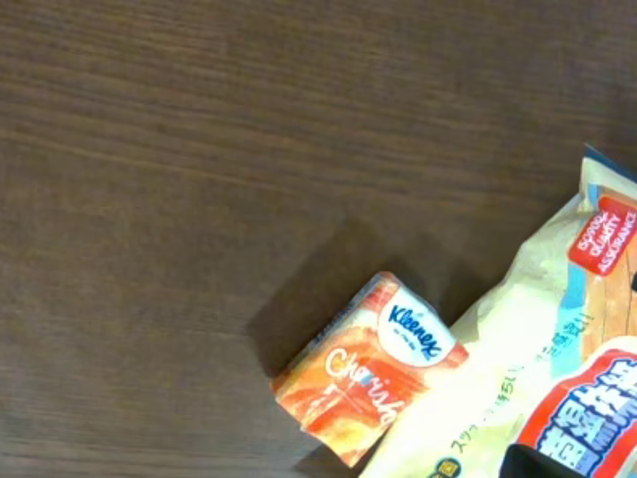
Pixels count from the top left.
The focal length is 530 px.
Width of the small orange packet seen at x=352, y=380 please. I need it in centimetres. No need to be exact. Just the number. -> 5
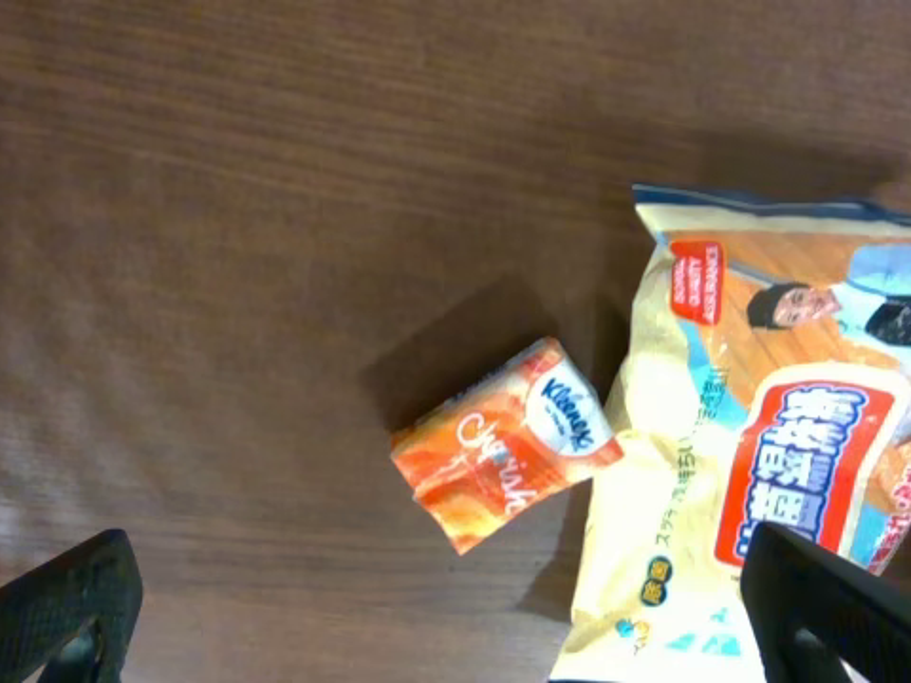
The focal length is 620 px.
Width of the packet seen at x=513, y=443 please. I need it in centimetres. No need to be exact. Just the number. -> 5
